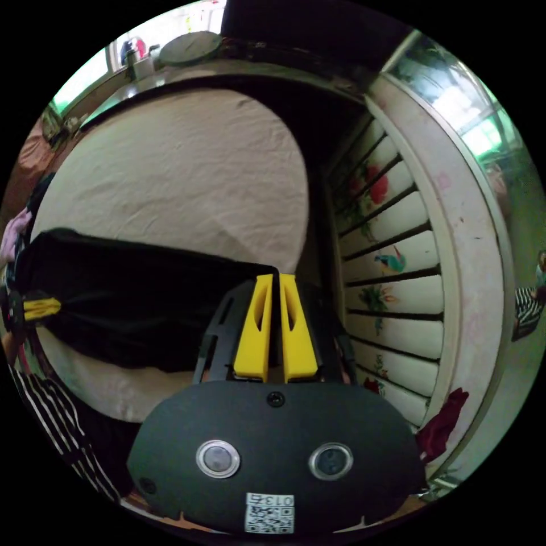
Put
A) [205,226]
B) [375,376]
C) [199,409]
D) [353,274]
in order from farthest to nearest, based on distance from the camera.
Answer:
[353,274], [375,376], [205,226], [199,409]

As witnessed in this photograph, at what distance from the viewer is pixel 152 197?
0.23 meters

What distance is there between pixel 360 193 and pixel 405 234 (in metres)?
0.31

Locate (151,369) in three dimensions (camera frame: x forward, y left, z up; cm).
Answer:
(19.7, 21.3, -15.9)

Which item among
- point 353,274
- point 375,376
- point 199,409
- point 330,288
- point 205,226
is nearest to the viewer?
point 199,409

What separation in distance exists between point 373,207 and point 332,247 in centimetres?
36.0

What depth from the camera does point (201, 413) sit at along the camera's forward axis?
0.124 feet

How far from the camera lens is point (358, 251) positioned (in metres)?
0.67

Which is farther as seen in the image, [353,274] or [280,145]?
[353,274]

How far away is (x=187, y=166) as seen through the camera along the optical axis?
0.823ft

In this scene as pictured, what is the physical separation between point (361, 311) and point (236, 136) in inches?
30.45

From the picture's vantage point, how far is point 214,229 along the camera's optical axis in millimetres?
248

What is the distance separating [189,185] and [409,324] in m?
0.70

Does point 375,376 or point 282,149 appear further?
point 375,376

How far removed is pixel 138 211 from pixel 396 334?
2.617 feet

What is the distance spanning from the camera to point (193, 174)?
0.25m

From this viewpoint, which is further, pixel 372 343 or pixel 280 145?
pixel 372 343

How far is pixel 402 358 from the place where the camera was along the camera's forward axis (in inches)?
15.59

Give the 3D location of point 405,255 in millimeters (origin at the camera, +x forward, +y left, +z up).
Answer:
(415, -431, 73)

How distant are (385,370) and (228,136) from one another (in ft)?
2.94

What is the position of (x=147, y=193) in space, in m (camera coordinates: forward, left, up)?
(0.230, 0.253, 0.168)

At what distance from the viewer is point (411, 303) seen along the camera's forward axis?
0.39m

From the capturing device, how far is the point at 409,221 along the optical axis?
0.38m
